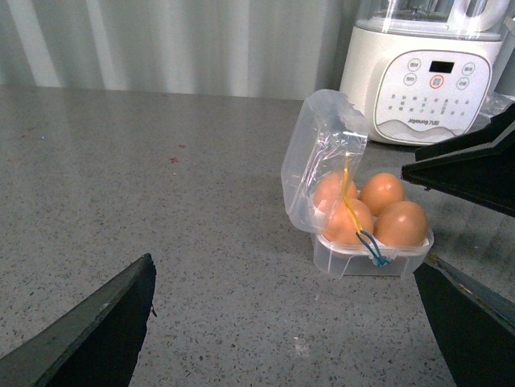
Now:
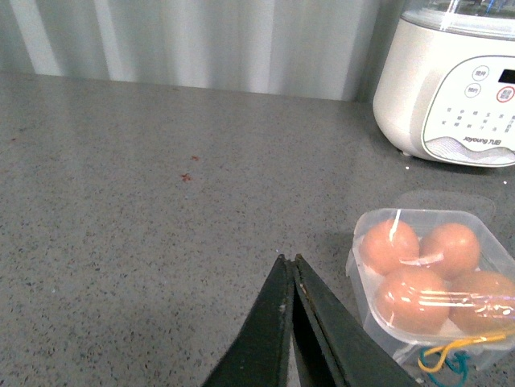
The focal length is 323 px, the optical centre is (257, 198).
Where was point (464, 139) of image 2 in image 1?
[409, 121]
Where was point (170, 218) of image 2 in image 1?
[161, 188]
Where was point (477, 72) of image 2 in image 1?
[411, 64]
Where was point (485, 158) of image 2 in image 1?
[428, 137]
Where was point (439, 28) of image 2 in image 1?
[381, 31]
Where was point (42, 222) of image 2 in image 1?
[53, 193]
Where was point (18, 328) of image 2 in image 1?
[42, 260]
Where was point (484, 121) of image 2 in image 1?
[423, 105]
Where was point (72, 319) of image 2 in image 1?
[84, 254]
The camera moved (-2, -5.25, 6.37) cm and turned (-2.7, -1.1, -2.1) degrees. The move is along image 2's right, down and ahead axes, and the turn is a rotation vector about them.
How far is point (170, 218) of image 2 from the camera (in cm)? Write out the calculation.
Match in image 1: (161, 188)
Lens distortion: small
With the camera's turn undone = (161, 188) rotated by (2.7, 1.1, 2.1) degrees = (168, 169)
Disparity in y = 169 - 218 = -49 px
Pixels from centre = 169 - 198 = -29 px
Depth = (focal length * move down - pixels from centre * move ahead) / disparity = (323 * (-5.25) - (-29) * 6.37) / (-49) = (-1695.75 - (-184.73)) / (-49) = -1511.02 / (-49) = 30.8 cm
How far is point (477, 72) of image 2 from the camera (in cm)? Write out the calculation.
Match in image 1: (411, 64)
Lens distortion: small
With the camera's turn undone = (411, 64) rotated by (2.7, 1.1, 2.1) degrees = (427, 50)
Disparity in x = 427 - 477 = -50 px
Pixels from centre = 427 - 257 = 170 px
Depth = (focal length * move right - pixels from centre * move ahead) / disparity = (323 * (-2) - 170 * 6.37) / (-50) = (-646 - 1082.9) / (-50) = -1728.9 / (-50) = 34.6 cm
